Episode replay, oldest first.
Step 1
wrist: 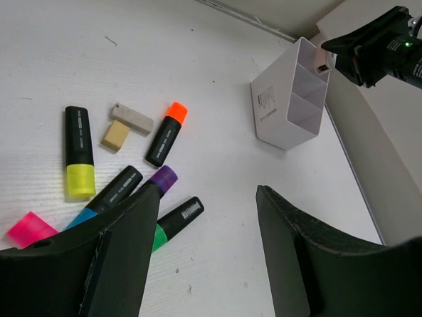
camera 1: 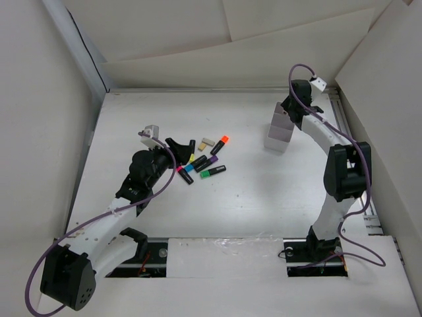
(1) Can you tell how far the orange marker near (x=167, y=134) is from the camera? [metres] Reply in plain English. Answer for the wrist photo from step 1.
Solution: It's 0.377 meters away.
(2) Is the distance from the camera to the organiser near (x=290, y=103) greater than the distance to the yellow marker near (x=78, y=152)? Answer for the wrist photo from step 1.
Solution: yes
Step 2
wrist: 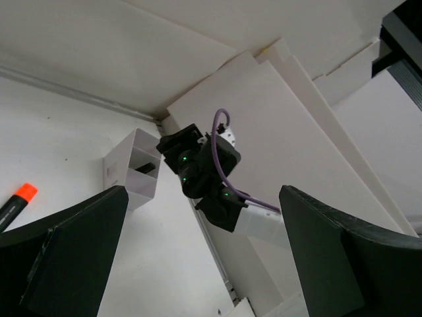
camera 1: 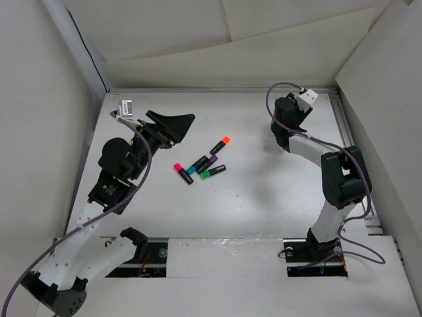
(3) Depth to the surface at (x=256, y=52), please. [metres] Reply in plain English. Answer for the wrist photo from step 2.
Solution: Roughly 0.952 meters from the viewpoint.
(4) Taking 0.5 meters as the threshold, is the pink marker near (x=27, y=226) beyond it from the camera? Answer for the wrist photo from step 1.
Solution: no
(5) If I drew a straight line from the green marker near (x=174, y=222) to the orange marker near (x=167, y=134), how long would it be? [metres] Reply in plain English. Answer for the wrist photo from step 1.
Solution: Roughly 0.117 meters.
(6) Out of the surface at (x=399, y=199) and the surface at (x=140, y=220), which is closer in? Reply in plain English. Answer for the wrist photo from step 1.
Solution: That's the surface at (x=140, y=220).
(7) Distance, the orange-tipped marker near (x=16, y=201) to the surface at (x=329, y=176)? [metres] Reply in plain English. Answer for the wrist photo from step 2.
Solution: Roughly 0.780 meters.
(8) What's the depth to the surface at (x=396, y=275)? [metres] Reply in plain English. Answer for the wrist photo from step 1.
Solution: I'd say 0.038 meters.
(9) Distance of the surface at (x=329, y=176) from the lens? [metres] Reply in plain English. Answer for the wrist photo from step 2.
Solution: It's 0.791 meters away.
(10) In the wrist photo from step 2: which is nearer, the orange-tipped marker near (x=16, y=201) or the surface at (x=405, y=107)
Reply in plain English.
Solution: The orange-tipped marker near (x=16, y=201) is closer.
